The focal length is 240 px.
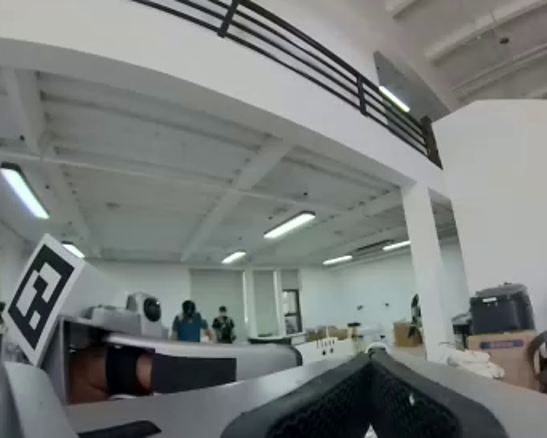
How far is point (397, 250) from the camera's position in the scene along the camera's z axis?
5.130m

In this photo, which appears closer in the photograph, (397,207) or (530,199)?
(530,199)

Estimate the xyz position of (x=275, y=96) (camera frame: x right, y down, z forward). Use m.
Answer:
(-0.019, -0.743, 1.453)

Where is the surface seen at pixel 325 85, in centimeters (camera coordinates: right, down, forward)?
(38.2, -116.9, 196.5)

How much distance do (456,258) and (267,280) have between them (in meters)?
4.598

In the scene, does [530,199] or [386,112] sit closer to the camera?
[530,199]

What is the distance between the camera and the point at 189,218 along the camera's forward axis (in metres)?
3.718

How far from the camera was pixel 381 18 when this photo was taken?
333.6 cm

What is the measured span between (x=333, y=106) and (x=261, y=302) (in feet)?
17.188

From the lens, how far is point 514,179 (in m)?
1.779

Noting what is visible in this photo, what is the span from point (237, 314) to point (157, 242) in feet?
8.234

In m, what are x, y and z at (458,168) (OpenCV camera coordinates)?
(2.260, -0.705, 2.423)

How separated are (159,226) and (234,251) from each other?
1.576m

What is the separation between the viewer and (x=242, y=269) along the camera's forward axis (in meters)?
6.205

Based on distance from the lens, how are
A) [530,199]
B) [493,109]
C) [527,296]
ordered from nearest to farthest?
[527,296]
[530,199]
[493,109]

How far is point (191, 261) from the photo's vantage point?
5.912m

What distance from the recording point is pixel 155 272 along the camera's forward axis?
18.480 ft

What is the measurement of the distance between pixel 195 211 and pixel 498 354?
3.784 metres

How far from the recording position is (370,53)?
2986mm

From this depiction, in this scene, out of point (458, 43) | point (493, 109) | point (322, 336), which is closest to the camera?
point (493, 109)

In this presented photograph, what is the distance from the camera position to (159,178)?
96.66 inches

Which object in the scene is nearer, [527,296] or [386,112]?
[527,296]

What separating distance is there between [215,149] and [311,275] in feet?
15.826
